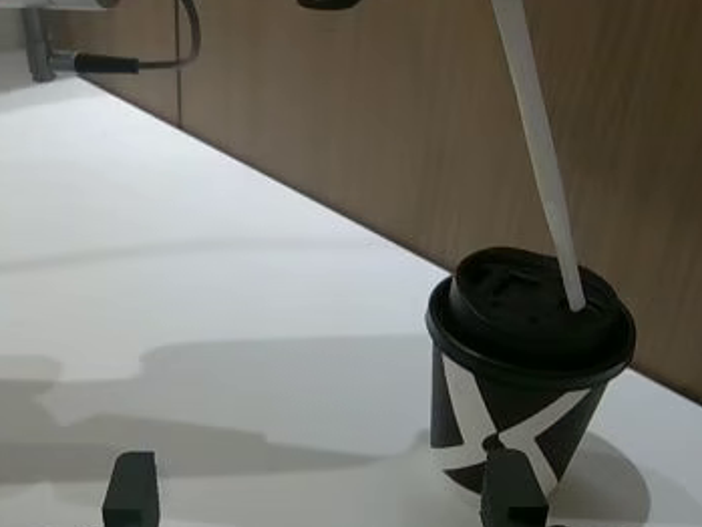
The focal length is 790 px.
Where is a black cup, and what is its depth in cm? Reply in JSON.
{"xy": [523, 367], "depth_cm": 32.6}
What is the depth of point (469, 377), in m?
0.339
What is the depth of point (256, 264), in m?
0.580
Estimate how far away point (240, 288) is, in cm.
55.2
